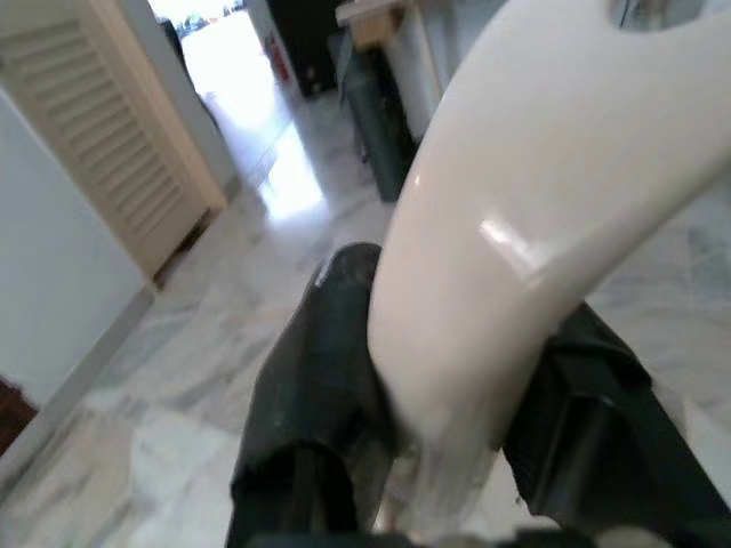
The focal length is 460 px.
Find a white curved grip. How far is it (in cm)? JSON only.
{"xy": [577, 128], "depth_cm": 5.9}
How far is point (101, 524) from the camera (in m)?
0.98
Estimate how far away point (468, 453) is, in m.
0.07
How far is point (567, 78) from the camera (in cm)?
5.9
